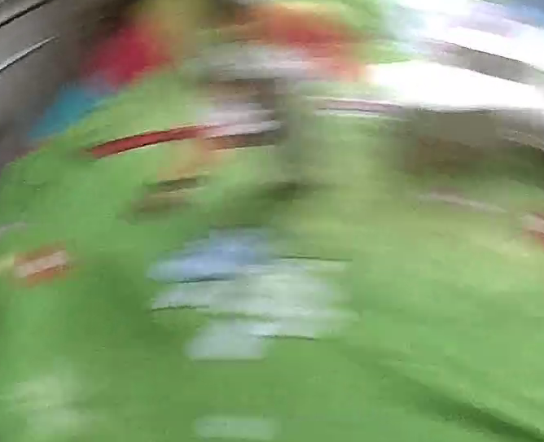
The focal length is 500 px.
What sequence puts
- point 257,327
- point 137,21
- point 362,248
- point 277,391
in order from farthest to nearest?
point 137,21, point 362,248, point 257,327, point 277,391

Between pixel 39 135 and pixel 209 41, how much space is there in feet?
0.529

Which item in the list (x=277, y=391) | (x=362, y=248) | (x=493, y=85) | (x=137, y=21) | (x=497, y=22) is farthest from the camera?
(x=497, y=22)

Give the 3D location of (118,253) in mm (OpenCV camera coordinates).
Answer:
(-88, 16, 278)

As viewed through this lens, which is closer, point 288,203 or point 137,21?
point 288,203

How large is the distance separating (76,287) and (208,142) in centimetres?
15.2

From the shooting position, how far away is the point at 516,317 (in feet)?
0.568

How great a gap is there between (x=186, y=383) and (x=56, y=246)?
15.5cm

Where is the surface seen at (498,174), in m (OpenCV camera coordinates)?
(0.121, -0.029, 0.253)

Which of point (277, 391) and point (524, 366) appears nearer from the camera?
point (524, 366)

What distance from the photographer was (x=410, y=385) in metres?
0.162

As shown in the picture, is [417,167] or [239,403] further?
[417,167]

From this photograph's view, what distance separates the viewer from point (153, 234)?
0.285 m

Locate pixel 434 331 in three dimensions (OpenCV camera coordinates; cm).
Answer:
(6.1, 4.1, 17.8)

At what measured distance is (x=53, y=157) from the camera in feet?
1.166

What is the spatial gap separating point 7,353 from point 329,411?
0.173m

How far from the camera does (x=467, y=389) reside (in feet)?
0.504

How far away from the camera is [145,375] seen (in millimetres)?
199

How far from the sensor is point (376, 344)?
18.0 cm

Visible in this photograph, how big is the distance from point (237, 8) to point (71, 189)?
0.715 feet

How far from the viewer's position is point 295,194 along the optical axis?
0.280 m

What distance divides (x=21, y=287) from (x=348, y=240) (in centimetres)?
18.8

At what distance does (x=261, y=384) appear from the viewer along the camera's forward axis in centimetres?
18.0
